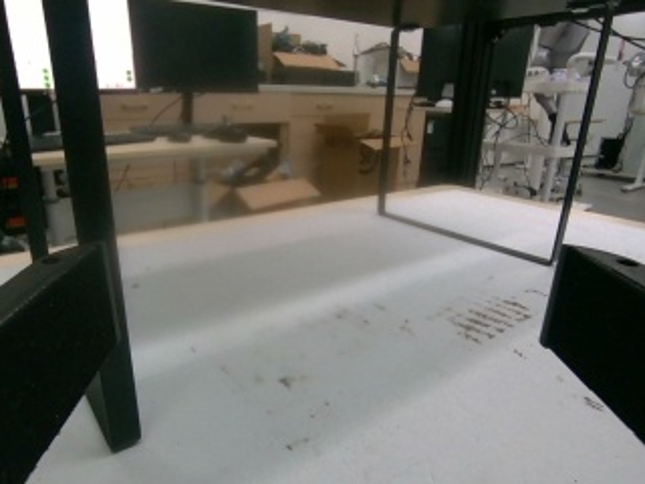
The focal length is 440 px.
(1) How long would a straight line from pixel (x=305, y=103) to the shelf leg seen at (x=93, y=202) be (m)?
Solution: 2.907 metres
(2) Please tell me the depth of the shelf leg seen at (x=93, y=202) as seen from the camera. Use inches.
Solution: 5.3 inches
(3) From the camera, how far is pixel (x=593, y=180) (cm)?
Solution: 453.4 centimetres
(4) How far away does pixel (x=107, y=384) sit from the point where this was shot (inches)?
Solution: 6.2 inches
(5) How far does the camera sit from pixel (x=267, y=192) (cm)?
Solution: 236.6 centimetres
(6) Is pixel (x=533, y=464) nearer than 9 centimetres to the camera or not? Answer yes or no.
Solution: No
